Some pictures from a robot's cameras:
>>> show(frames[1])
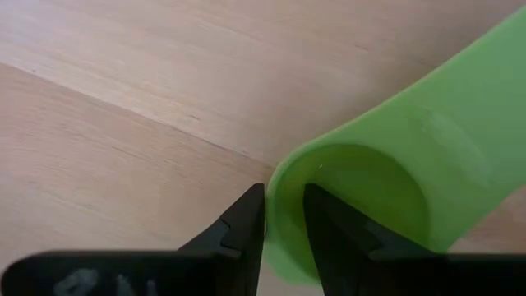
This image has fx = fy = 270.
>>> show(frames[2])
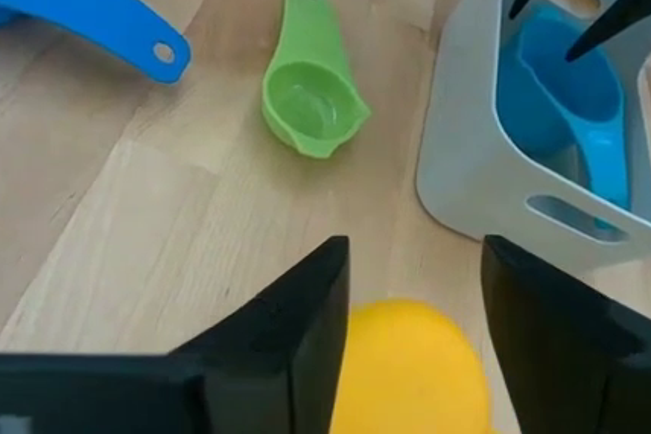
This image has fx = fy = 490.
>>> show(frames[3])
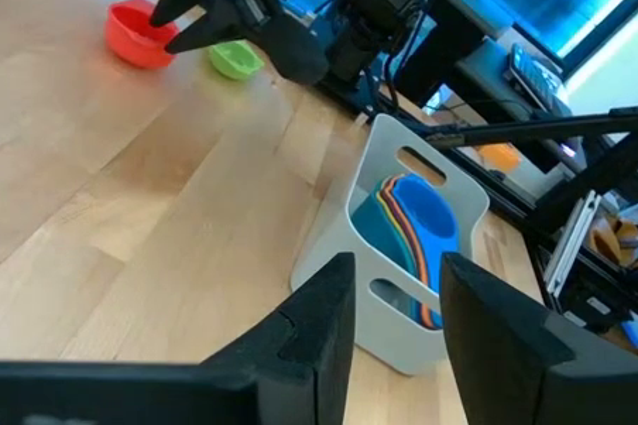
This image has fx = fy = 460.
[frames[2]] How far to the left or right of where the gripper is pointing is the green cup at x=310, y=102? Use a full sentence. Centering the tool tip on the green cup at x=310, y=102 calls for a sideways translation of 4.2 cm to the left.
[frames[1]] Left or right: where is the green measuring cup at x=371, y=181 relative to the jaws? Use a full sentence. Aligning the TCP with the green measuring cup at x=371, y=181 requires a shift to the right.
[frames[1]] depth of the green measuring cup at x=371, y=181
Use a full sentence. The green measuring cup at x=371, y=181 appears at a camera distance of 9.9 cm.
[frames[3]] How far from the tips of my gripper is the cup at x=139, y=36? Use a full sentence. The Euclidean distance from the gripper fingertips to the cup at x=139, y=36 is 33.9 cm.
